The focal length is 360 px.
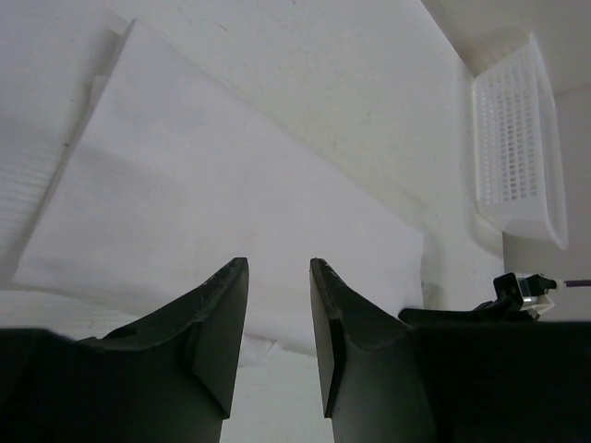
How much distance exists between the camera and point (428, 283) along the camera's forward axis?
457 mm

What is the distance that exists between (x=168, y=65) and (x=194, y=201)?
8.6 cm

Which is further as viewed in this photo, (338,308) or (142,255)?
(142,255)

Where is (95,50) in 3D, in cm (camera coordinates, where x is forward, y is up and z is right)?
(19.1, 9.5, -10.4)

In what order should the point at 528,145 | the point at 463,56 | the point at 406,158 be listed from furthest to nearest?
the point at 463,56 > the point at 528,145 > the point at 406,158

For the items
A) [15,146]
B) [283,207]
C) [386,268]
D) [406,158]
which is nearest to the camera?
[15,146]

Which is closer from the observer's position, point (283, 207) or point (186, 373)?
point (186, 373)

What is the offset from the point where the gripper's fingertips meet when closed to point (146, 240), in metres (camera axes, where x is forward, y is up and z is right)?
(0.052, 0.009, -0.075)

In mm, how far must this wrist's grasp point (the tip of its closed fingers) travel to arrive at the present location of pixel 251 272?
107

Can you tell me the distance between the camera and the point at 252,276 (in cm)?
25.3

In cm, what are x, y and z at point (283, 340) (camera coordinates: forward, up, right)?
(26.9, -8.5, -0.4)

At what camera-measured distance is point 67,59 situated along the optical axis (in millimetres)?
181

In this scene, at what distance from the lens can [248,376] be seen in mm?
244

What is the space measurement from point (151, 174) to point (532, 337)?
0.206m

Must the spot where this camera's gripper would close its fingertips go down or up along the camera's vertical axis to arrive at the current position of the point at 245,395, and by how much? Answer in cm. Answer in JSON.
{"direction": "down", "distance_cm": 9.6}

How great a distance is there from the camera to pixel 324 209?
0.317 meters

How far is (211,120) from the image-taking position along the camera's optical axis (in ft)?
0.791

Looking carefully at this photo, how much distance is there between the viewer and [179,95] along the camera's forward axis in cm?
22.5

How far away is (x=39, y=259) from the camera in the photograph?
165 mm

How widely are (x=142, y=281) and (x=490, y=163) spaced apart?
0.614 meters

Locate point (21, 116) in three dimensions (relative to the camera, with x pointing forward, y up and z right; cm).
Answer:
(16.5, 5.1, -12.4)

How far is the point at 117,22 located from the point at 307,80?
16.4cm

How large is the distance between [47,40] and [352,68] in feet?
0.920

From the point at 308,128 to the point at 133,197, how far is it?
0.554 feet

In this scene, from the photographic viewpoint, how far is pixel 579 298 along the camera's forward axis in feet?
2.190

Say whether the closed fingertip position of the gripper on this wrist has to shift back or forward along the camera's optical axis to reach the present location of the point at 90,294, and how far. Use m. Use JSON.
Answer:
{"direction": "forward", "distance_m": 0.030}

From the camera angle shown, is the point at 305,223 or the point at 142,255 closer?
the point at 142,255
